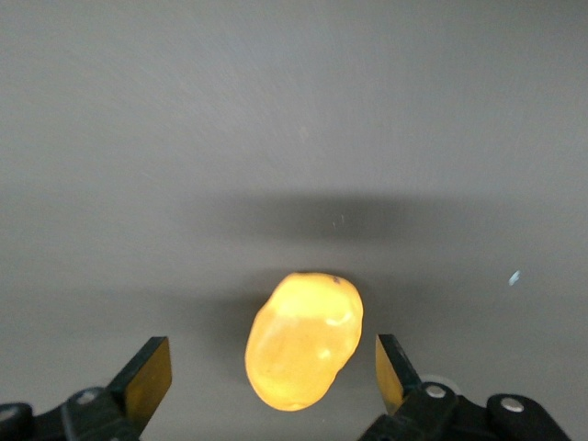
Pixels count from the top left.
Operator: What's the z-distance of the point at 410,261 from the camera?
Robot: Close to 23.3cm.
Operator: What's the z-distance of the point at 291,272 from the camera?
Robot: Close to 23.6cm.
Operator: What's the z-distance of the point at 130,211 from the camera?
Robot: Close to 22.7cm.
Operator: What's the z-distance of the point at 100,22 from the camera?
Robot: Close to 20.3cm.
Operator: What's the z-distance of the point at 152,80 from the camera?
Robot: Close to 21.0cm.
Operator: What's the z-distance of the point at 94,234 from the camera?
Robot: Close to 23.1cm.
